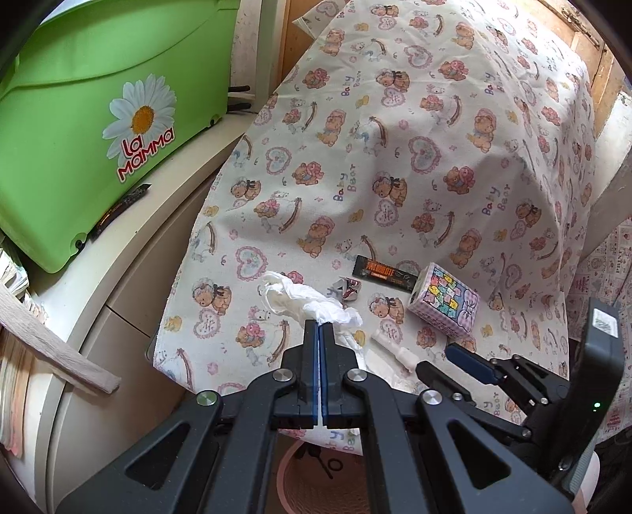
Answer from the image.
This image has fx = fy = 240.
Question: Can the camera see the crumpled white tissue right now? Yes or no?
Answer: Yes.

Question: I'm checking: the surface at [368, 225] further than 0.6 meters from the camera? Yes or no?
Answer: No.

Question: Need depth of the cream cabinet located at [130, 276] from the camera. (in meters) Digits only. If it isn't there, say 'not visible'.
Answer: 0.225

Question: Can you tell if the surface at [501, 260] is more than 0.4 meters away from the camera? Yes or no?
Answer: No.

